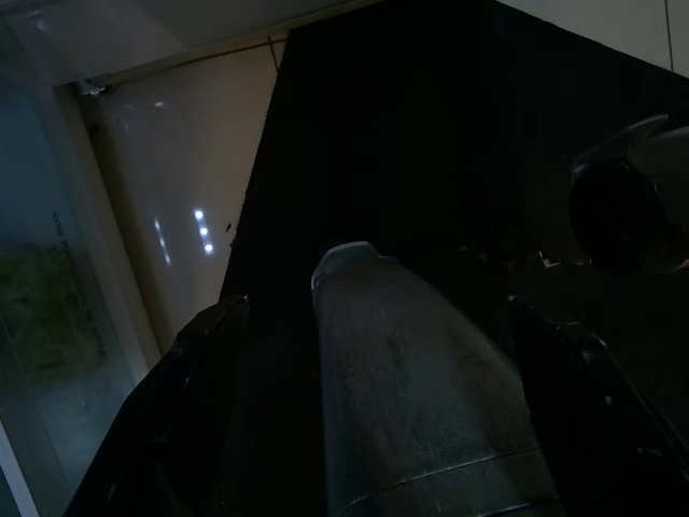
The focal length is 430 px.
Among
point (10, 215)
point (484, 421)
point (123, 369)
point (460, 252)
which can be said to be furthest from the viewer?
point (460, 252)

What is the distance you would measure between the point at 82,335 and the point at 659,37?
2.891 ft

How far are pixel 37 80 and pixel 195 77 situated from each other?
17.7cm

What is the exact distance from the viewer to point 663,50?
638 mm

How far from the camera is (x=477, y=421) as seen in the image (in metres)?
0.111

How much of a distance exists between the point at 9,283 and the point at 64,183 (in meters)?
0.141

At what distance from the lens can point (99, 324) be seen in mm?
489

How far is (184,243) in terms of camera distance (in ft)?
1.945

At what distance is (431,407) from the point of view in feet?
0.382

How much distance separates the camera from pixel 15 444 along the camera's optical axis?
0.334 m

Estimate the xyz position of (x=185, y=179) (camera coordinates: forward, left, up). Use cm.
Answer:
(58.0, 21.7, 11.0)

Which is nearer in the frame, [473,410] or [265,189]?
[473,410]

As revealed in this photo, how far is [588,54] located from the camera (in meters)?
0.620

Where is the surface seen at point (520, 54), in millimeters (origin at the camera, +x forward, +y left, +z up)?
(604, -249, 293)

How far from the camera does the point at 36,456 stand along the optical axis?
0.352 meters

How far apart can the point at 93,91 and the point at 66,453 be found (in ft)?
1.397

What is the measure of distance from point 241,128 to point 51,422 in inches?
15.76

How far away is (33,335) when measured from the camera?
0.404 m

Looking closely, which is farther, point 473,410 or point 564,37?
point 564,37

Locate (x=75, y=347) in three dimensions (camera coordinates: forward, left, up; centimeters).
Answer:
(45.0, 28.6, -9.2)

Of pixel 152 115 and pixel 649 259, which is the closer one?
pixel 649 259

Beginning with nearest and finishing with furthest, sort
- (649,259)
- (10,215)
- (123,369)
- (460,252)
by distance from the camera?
1. (649,259)
2. (10,215)
3. (123,369)
4. (460,252)

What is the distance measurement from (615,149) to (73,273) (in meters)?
0.521
